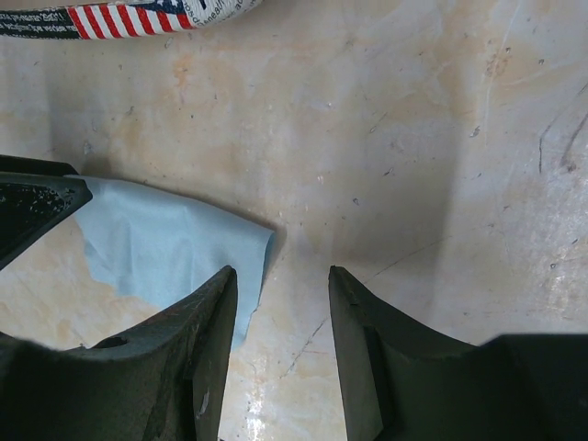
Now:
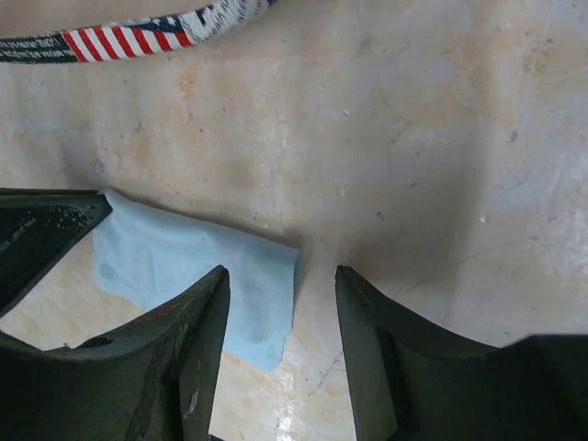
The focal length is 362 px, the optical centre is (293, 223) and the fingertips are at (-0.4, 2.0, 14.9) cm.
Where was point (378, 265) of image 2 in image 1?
[353, 250]
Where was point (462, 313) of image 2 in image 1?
[426, 295]
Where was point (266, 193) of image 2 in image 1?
[251, 178]
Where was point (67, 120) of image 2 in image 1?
[59, 101]
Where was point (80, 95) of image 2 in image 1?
[74, 77]
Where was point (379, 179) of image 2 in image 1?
[357, 168]
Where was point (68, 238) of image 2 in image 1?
[41, 223]
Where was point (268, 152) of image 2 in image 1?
[255, 139]
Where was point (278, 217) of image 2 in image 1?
[261, 201]
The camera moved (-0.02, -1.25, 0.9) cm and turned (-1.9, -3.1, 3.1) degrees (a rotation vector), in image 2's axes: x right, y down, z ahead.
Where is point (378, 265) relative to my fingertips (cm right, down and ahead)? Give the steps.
Match in image 1: (353, 250)
Lens distortion: small
Corrected for the turn = (353, 250) rotated by (1.9, 3.1, -3.1) degrees = (374, 234)
Disparity in y = 234 - 265 = -31 px
Pixels from centre = 234 - 223 = 11 px
Depth = (focal length * move down - pixels from centre * move ahead) / disparity = (362 * (-1.25) - 11 * 0.9) / (-31) = (-452.5 - 9.9) / (-31) = -462.4 / (-31) = 14.9 cm
Right of the camera = (x - centre x) * depth / focal length = (378 - 293) * 14.9 / 362 = 3.5 cm
Down from the camera = (y - centre y) * depth / focal length = (265 - 223) * 14.9 / 362 = 1.7 cm
From the fingertips = (right, down, depth) - fingertips = (3.5, 1.7, 14.9) - (-0.4, 2.0, 14.9) = (3.9, -0.3, 0.0) cm
Between the fingers? maybe
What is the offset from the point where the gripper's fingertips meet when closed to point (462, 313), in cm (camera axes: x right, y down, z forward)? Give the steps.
Match in image 1: (426, 295)
Lens distortion: small
Corrected for the turn = (426, 295) rotated by (1.9, 3.1, -3.1) degrees = (451, 276)
Disparity in y = 276 - 313 = -37 px
Pixels from centre = 276 - 223 = 53 px
Depth = (focal length * move down - pixels from centre * move ahead) / disparity = (362 * (-1.25) - 53 * 0.9) / (-37) = (-452.5 - 47.7) / (-37) = -500.2 / (-37) = 13.5 cm
Right of the camera = (x - centre x) * depth / focal length = (462 - 293) * 13.5 / 362 = 6.3 cm
Down from the camera = (y - centre y) * depth / focal length = (313 - 223) * 13.5 / 362 = 3.4 cm
From the fingertips = (right, down, depth) - fingertips = (6.3, 3.4, 13.5) - (-0.4, 2.0, 14.9) = (6.7, 1.4, -1.4) cm
Between the fingers? no
